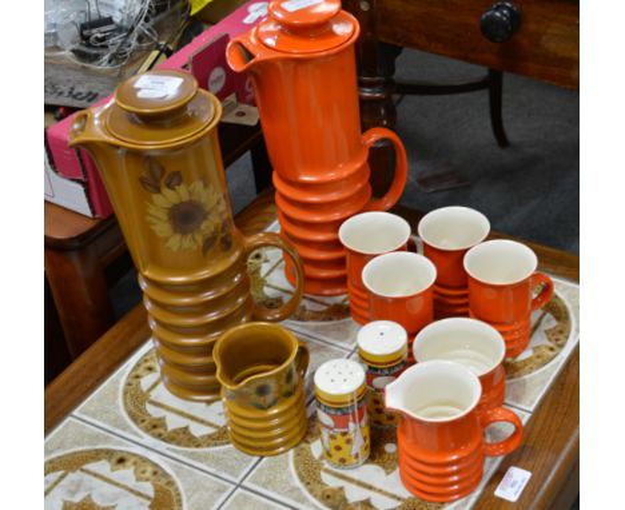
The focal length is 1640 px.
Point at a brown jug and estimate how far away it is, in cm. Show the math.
Pixel: (176, 220)
Opposite edges: (139, 76), (217, 394)
Size in pixels = √((217 − 139)² + (394 − 76)²) = 327 px
Physical size ≈ 29.0 cm
Depth = focal length × physical size / size in pixels = 1640 × 29.0 / 327 = 145.4 cm
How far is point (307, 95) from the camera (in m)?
1.54
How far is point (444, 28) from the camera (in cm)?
180.4
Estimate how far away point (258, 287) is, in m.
1.69
